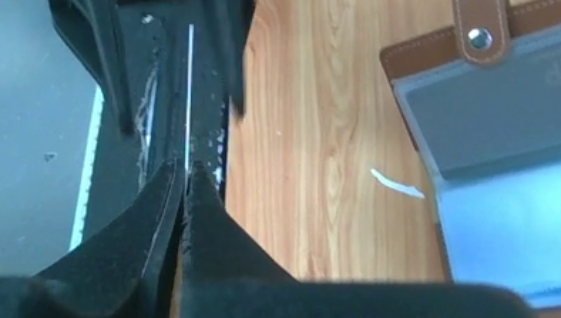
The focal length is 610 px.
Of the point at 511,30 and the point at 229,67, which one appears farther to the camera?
the point at 511,30

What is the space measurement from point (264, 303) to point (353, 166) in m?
0.331

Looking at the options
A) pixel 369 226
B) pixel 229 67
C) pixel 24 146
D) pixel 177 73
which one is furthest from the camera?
pixel 24 146

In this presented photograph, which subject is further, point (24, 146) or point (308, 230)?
point (24, 146)

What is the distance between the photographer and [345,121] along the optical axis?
1.232 ft

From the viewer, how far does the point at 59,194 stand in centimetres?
47.1

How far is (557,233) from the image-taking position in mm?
290

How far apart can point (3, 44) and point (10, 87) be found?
6.8 cm

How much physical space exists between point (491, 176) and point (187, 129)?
205 millimetres

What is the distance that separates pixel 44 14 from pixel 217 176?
307 mm

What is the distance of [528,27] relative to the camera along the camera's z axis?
0.279 meters

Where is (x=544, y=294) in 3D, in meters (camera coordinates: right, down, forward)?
(0.112, 0.057, 0.285)

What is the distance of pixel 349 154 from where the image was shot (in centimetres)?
36.6

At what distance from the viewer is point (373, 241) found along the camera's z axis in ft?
1.112

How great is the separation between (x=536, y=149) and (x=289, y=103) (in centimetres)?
15.3

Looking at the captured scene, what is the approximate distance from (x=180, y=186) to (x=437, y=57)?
203mm

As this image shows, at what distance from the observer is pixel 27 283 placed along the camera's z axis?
0.034 meters

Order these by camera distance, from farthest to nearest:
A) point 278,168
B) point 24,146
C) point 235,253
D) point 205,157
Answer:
point 24,146 > point 205,157 > point 278,168 > point 235,253

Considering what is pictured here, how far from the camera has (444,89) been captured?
297 millimetres

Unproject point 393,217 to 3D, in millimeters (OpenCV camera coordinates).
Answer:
(59, 30, 339)

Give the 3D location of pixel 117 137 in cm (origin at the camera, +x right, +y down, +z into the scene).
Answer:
(-12.6, -1.6, 46.2)

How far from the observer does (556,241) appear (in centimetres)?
28.9
